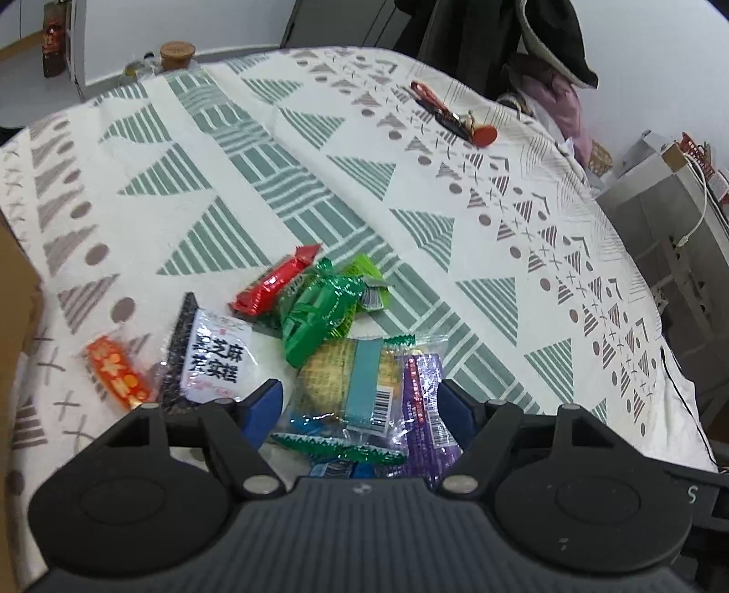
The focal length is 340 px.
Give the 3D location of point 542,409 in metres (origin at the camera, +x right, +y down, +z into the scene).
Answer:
(0.141, 0.082, 0.228)

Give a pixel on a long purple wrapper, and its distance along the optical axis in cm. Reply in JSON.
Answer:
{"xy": [423, 402], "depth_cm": 17.5}

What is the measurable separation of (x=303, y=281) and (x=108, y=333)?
0.389ft

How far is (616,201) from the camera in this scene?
0.504 m

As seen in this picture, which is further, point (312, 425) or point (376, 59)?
point (376, 59)

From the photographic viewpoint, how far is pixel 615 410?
0.271m

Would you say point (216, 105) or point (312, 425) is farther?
point (216, 105)

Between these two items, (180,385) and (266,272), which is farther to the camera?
(266,272)

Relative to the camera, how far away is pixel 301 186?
26.2cm

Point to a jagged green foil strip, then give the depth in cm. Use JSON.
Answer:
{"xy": [346, 449], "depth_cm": 13.4}

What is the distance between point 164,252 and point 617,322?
19.09 inches

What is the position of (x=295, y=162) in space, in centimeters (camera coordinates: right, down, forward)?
(-5.7, -12.3, 27.3)

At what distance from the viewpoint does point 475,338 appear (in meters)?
0.240

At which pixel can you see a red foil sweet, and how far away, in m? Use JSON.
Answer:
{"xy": [273, 284], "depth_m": 0.188}

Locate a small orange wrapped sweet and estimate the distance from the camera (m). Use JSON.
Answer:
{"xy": [119, 373], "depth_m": 0.132}

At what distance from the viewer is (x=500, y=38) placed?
18.72 inches

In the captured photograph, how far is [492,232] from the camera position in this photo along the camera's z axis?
1.057 ft

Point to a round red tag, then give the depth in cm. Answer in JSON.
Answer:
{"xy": [485, 136], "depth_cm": 41.6}

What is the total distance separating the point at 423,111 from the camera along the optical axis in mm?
410

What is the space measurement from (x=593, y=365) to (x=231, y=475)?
13.68 inches

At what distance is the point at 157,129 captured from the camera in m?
0.239

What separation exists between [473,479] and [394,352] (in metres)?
0.112

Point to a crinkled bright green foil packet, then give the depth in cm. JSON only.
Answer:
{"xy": [318, 314], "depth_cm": 15.9}
